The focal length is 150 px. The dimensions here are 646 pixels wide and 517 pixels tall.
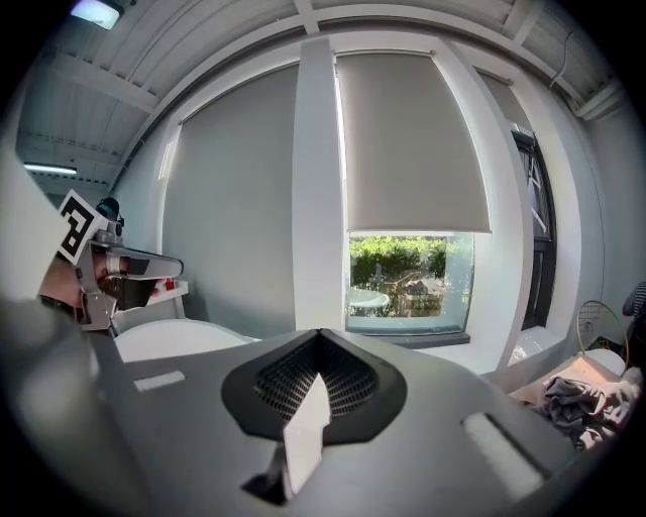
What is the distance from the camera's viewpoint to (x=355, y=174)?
0.70m

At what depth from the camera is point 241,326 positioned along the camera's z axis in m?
0.89

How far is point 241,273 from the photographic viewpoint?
2.850 feet

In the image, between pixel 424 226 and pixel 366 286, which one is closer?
pixel 424 226

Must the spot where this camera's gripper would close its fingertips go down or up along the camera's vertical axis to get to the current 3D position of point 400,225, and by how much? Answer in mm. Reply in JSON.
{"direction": "up", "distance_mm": 193}

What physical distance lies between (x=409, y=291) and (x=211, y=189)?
150.9 centimetres

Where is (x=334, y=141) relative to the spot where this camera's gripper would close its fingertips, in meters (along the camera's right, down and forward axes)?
(0.057, -0.530, 0.448)

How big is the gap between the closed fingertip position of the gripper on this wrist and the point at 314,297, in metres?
0.51

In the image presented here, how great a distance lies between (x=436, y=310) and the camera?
830mm

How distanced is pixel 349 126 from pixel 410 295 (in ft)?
3.44

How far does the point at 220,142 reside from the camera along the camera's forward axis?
88.8 cm

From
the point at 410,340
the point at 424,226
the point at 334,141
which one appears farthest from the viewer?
the point at 410,340

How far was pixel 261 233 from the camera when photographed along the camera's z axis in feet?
2.71

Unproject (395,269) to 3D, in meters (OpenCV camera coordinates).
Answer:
(0.439, 0.082, 0.877)

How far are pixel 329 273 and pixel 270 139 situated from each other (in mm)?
892

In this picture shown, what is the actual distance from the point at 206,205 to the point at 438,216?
4.718 feet

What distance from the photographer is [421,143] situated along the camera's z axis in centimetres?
61.1

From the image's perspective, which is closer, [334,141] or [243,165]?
[334,141]

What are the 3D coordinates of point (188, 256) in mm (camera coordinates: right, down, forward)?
(-1073, 11, 992)

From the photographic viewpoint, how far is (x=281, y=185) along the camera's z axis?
0.79 metres

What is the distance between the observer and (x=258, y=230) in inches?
32.66

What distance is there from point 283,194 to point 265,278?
0.48m

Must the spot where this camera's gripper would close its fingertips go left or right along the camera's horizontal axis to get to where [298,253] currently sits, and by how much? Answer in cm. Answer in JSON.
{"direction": "left", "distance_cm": 9.2}

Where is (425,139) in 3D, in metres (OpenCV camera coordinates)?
(0.542, -0.612, 0.603)

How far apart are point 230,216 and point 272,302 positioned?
1.952 feet

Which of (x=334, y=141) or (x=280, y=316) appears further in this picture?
(x=280, y=316)

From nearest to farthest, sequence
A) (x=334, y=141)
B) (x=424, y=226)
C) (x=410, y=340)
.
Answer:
(x=334, y=141) → (x=424, y=226) → (x=410, y=340)
